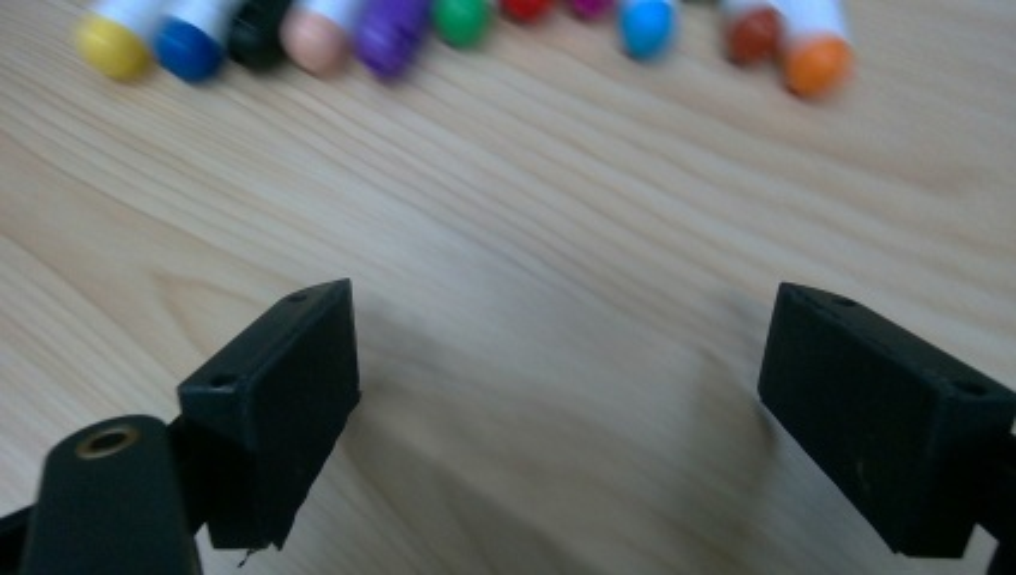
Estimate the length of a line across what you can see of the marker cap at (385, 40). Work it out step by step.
Physical size ≈ 1.8 cm
Edges: (355, 40), (422, 40)
Size in the image = 422 - 355 = 67 px
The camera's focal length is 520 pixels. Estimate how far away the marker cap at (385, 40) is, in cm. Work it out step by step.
Depth = focal length × physical size / size in the image = 520 × 1.8 / 67 = 14.0 cm
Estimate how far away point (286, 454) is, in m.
0.068
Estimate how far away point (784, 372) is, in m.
0.085
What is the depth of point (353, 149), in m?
0.133
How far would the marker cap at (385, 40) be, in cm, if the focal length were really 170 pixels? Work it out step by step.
Depth = focal length × physical size / size in the image = 170 × 1.8 / 67 = 4.6 cm
